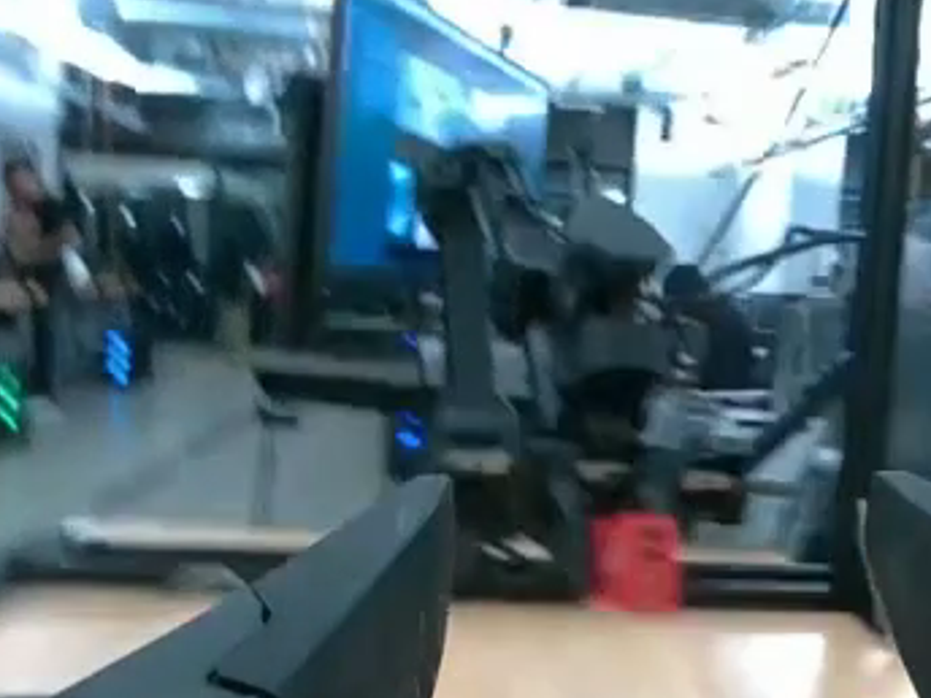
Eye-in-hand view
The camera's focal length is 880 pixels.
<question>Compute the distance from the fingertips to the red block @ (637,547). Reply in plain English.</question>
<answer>The distance separating the red block @ (637,547) from the fingertips is 30.9 centimeters.</answer>
